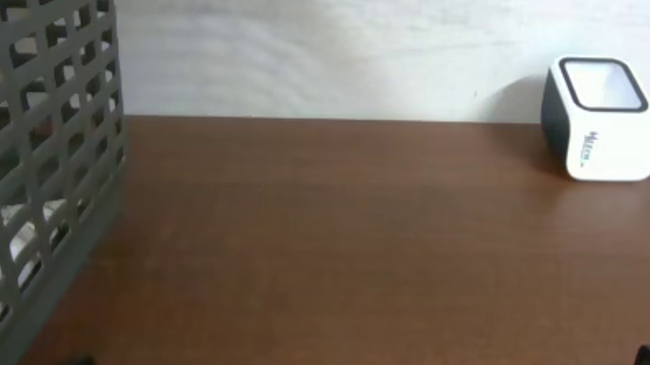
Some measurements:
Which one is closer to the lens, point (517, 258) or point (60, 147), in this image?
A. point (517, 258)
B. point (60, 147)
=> B
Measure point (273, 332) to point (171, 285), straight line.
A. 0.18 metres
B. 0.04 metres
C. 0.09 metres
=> C
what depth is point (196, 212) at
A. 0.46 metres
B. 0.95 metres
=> A
